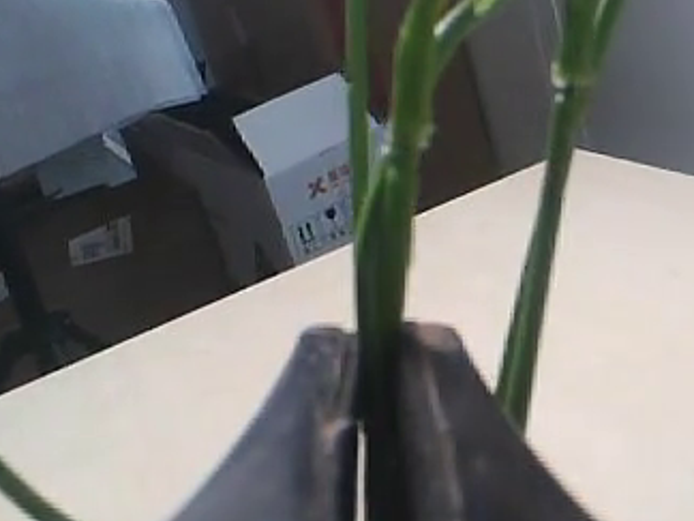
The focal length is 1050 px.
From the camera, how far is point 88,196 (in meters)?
2.379

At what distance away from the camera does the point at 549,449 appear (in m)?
0.498

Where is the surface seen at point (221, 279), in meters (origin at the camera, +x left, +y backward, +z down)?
(0.236, -2.027, 0.035)

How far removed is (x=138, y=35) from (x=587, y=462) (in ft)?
6.938

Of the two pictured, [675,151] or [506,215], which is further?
[675,151]

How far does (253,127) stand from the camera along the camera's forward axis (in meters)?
1.553

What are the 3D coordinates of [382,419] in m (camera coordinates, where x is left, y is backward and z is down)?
(-0.004, -0.108, 0.016)

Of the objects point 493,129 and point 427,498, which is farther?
point 493,129

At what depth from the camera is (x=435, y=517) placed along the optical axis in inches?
3.20

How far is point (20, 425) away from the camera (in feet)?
2.281

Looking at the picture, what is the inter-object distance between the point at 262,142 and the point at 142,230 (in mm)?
862

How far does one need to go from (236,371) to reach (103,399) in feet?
0.294

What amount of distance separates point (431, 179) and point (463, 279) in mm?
1128

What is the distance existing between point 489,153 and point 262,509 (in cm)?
183.0

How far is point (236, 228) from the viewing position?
1774mm

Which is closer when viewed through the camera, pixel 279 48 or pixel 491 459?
pixel 491 459

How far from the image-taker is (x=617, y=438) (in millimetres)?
490

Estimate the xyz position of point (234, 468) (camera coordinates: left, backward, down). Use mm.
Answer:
(9, -88, 16)

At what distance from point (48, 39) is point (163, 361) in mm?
1776

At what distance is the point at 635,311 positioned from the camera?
0.592 metres

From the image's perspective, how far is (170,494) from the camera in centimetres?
56.2

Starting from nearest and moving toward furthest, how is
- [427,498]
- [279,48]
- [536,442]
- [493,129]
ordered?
[427,498] < [536,442] < [493,129] < [279,48]

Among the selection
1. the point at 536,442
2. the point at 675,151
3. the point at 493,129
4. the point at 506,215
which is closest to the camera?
the point at 536,442
